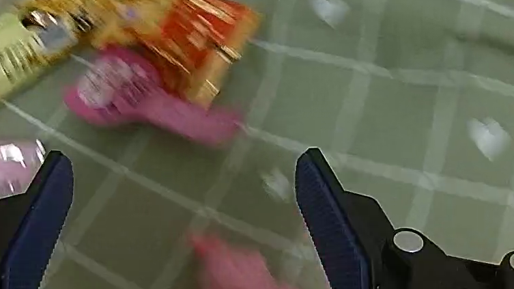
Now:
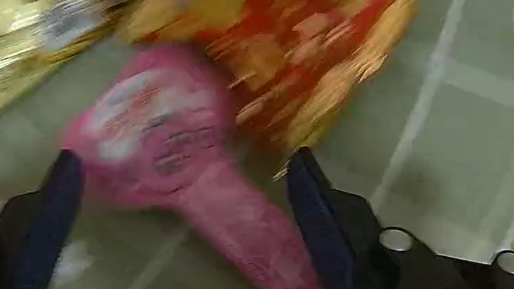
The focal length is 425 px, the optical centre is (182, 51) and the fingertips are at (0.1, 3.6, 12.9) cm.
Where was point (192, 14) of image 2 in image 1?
[135, 27]
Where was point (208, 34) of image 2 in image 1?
[144, 38]
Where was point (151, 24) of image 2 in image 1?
[108, 36]
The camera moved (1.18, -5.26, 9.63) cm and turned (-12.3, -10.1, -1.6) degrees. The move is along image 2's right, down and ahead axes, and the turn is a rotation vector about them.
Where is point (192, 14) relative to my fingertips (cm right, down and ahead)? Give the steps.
In image 1: (135, 27)
Lens distortion: small
With the camera's turn undone = (135, 27) rotated by (12.3, 10.1, 1.6) degrees = (212, -67)
Shift in y = -67 − 14 = -81 px
Pixels from centre = -67 − 51 = -118 px
Depth = (focal length × move down − pixels from centre × move ahead) / shift = (425 × (-5.26) − (-118) × 9.63) / (-81) = (-2235.5 − (-1136.34)) / (-81) = -1099.16 / (-81) = 13.6 cm
Right of the camera = (x − centre x) × depth / focal length = (192 − 182) × 13.6 / 425 = 0.3 cm
Down from the camera = (y − centre y) × depth / focal length = (14 − 51) × 13.6 / 425 = -1.2 cm
From the fingertips = (right, down, depth) − fingertips = (0.3, -1.2, 13.6) − (0.1, 3.6, 12.9) = (0.2, -4.8, 0.7) cm
Between the fingers? no
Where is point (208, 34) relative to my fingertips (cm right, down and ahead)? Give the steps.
In image 1: (144, 38)
Lens distortion: small
With the camera's turn undone = (144, 38) rotated by (12.3, 10.1, 1.6) degrees = (221, -56)
Shift in y = -56 − 34 = -90 px
Pixels from centre = -56 − 51 = -107 px
Depth = (focal length × move down − pixels from centre × move ahead) / shift = (425 × (-5.26) − (-107) × 9.63) / (-90) = (-2235.5 − (-1030.41)) / (-90) = -1205.09 / (-90) = 13.4 cm
Right of the camera = (x − centre x) × depth / focal length = (208 − 182) × 13.4 / 425 = 0.8 cm
Down from the camera = (y − centre y) × depth / focal length = (34 − 51) × 13.4 / 425 = -0.5 cm
From the fingertips = (right, down, depth) − fingertips = (0.8, -0.5, 13.4) − (0.1, 3.6, 12.9) = (0.7, -4.1, 0.5) cm
Between the fingers? no
